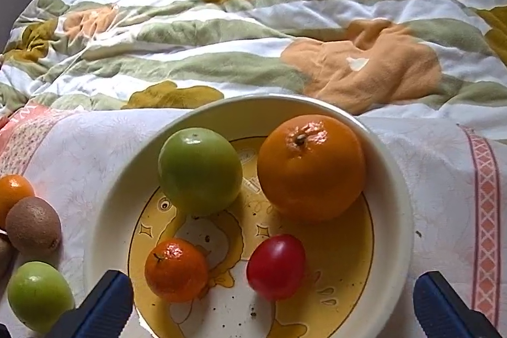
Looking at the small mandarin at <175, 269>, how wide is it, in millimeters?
37 mm
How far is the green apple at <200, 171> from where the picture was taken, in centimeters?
19 cm
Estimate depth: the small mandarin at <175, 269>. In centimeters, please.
17 cm
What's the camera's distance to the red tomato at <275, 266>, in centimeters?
16 cm
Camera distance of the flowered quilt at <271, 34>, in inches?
25 in
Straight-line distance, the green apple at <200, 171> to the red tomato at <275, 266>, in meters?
0.07 m
